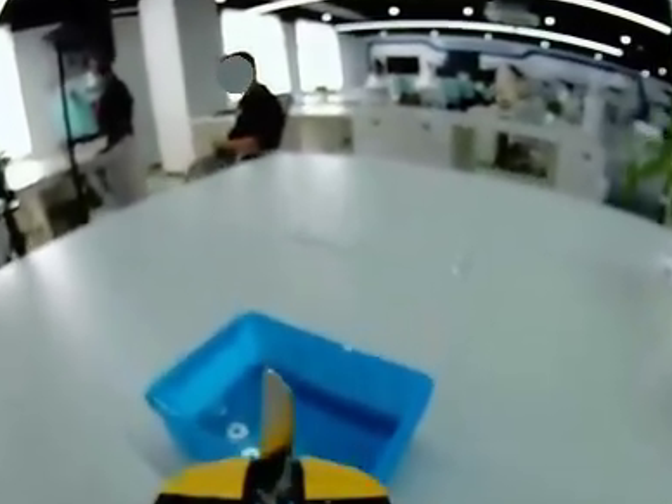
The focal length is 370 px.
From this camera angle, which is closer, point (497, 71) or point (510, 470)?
point (510, 470)

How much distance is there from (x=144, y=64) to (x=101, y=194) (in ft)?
8.998

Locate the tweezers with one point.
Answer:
(276,420)

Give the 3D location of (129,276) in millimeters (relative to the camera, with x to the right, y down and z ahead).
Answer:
(-301, 33, 478)

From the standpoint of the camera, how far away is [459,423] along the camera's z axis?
265 millimetres

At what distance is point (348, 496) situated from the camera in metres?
0.075

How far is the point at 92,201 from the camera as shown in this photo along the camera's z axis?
1968 millimetres

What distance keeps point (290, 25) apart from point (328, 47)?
716 millimetres

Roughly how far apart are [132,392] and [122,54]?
15.503 ft

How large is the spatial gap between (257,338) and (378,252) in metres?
0.271

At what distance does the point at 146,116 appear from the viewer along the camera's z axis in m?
3.940

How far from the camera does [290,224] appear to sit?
63.8cm

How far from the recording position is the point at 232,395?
0.285 m

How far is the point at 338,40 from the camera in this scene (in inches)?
209.48

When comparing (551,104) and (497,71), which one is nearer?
(551,104)

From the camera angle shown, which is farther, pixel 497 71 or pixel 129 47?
pixel 497 71

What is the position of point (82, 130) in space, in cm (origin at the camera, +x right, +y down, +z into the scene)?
(-121.1, -63.0, 142.3)

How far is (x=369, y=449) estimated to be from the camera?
0.242 meters
